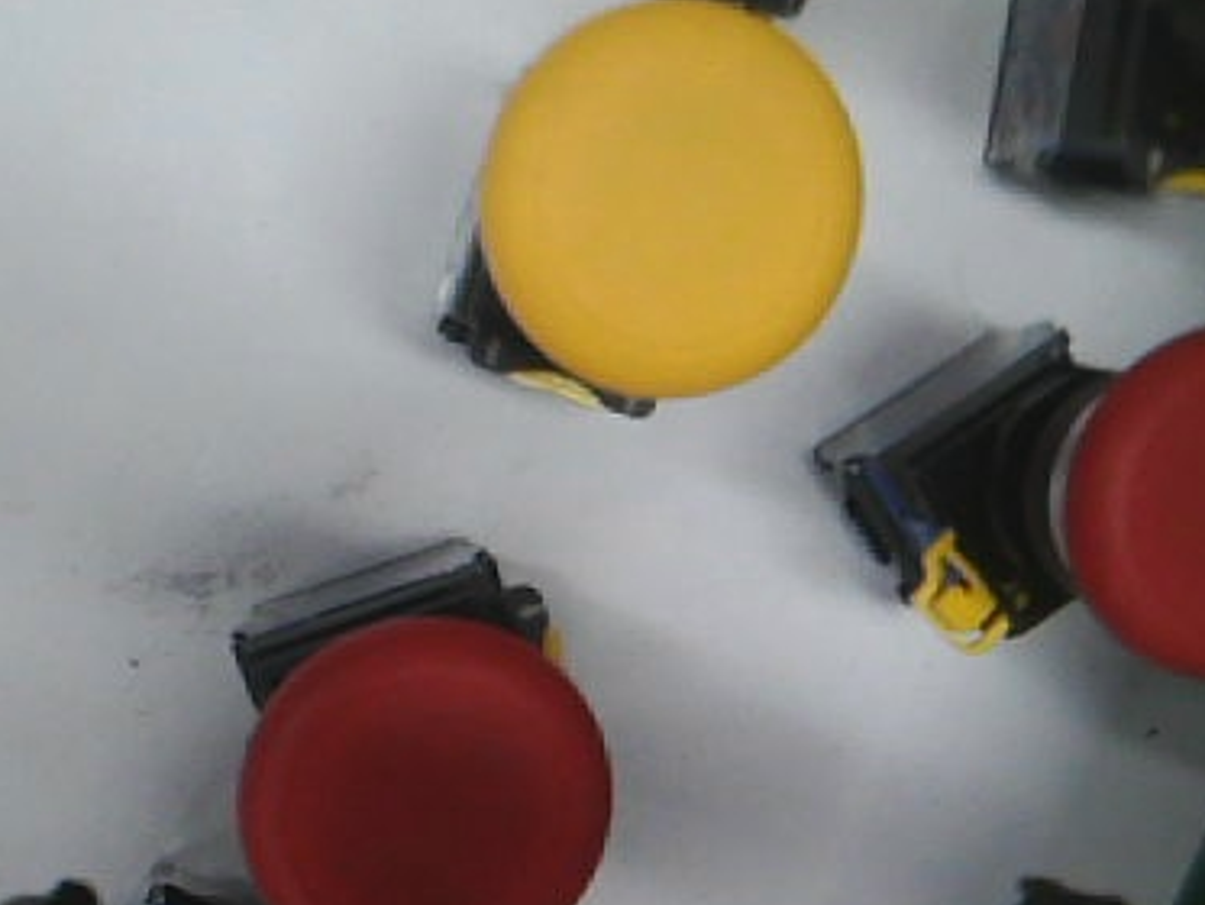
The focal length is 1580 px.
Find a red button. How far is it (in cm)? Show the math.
Position in the image: (428, 770)
Edge pixels: (240, 799), (608, 799)
Apparent span = 608 - 240 = 368 px
Real span: about 3.8 cm
Distance from the camera = focal length * real span / apparent span = 1580 * 3.8 / 368 = 16.3 cm
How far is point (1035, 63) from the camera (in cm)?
22.0
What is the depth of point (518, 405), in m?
0.231
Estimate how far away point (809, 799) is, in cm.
24.8
